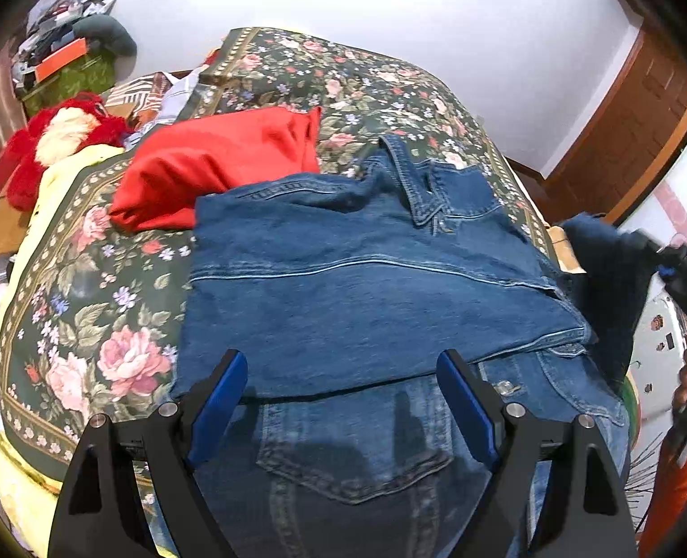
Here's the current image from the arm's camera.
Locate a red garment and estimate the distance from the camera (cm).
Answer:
(220,166), 23cm
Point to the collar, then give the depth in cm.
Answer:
(412,183), 29cm
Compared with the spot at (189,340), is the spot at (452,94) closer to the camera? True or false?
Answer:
false
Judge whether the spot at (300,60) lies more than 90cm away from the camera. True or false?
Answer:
false
